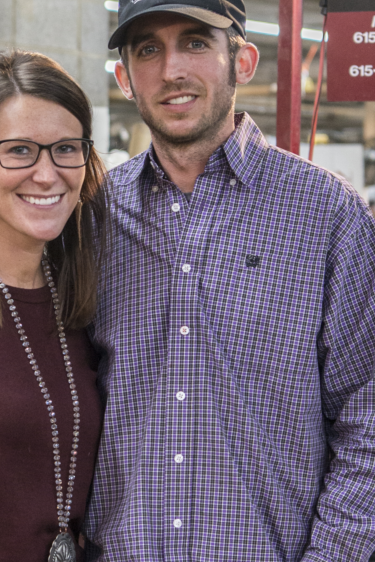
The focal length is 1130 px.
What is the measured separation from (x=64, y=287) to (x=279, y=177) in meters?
0.39

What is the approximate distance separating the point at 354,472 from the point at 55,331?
0.50 meters

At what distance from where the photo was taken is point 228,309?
1725 millimetres

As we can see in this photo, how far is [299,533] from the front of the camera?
1.71 meters

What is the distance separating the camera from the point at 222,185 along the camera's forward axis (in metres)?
1.81

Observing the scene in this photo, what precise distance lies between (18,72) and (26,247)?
0.25m

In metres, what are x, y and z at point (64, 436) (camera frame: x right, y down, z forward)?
(-0.18, 0.22, 1.63)

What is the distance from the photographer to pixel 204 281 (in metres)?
1.74

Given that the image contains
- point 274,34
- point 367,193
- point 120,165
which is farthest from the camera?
point 274,34

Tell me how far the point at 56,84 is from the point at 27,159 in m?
0.12

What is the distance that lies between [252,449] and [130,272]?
0.35 meters

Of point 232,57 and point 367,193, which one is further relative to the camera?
point 367,193

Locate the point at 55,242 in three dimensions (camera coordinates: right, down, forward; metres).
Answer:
(-0.21, -0.06, 1.77)

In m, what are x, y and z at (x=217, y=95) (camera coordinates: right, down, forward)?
(0.05, -0.29, 1.79)

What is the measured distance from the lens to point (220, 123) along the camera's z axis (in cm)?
179

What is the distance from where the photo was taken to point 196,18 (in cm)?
171

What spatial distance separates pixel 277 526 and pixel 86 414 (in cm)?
33

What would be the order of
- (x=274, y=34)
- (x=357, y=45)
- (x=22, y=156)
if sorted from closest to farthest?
(x=22, y=156) → (x=357, y=45) → (x=274, y=34)

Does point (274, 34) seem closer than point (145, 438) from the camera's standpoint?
No

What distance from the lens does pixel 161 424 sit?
5.56ft

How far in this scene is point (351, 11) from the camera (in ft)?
8.75

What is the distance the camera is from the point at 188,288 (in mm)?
1731

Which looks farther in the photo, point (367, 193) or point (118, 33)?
point (367, 193)
